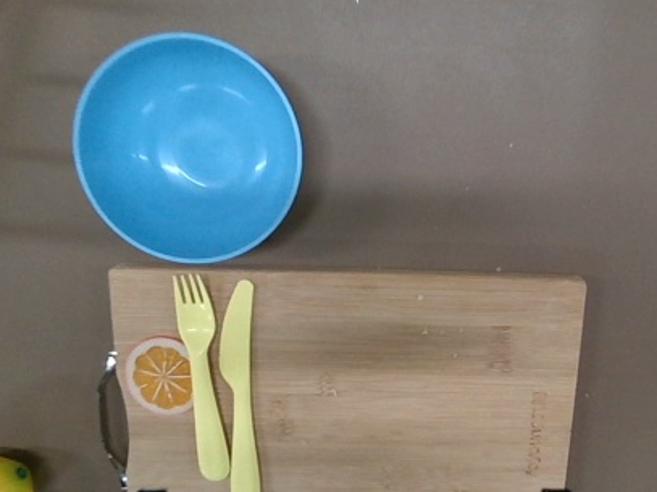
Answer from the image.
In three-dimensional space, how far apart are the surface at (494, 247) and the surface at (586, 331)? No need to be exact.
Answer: Roughly 9 cm
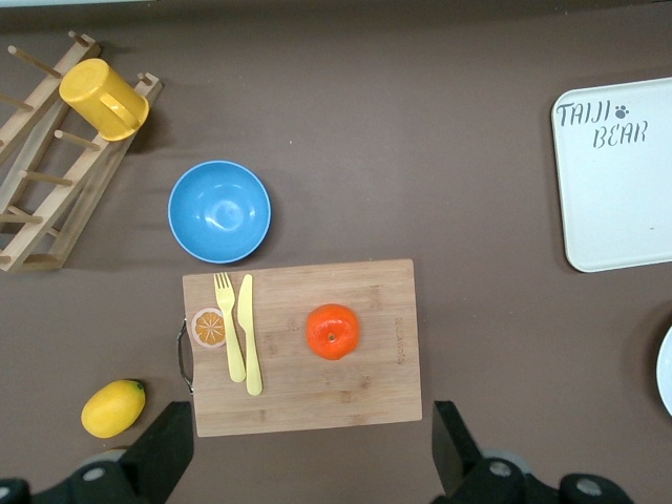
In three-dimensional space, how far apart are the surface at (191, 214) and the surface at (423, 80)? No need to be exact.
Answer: Roughly 38 cm
